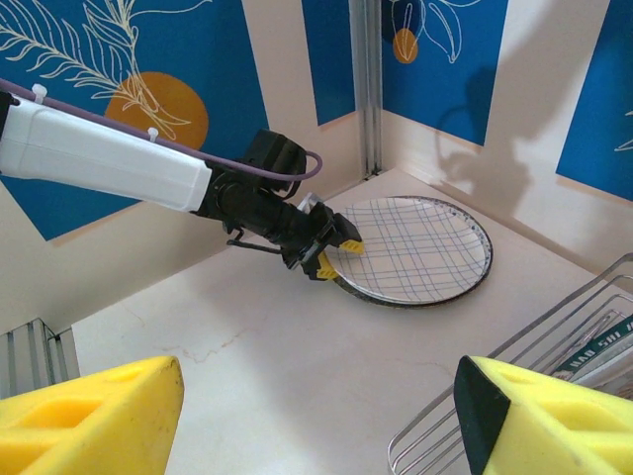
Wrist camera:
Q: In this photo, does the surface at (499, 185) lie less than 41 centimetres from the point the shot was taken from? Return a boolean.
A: false
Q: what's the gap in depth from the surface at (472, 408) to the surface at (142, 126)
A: 51.4 centimetres
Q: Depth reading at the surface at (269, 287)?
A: 63.9 centimetres
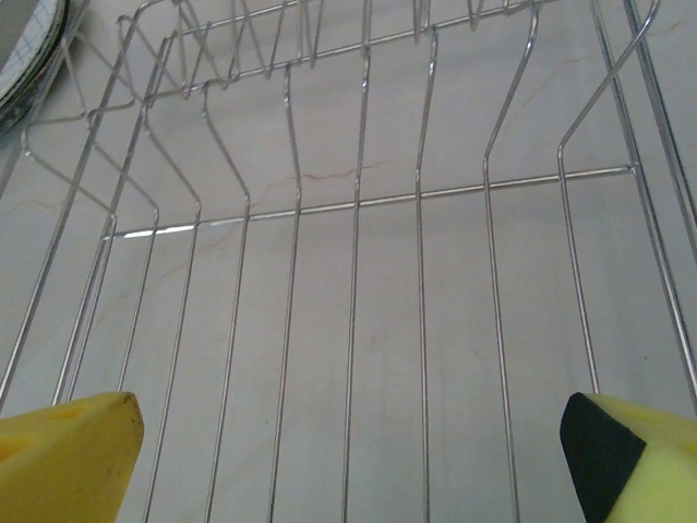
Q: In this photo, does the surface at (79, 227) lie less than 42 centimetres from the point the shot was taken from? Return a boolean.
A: true
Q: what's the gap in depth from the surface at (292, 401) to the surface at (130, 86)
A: 14.3 centimetres
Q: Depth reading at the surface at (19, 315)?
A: 29.4 centimetres
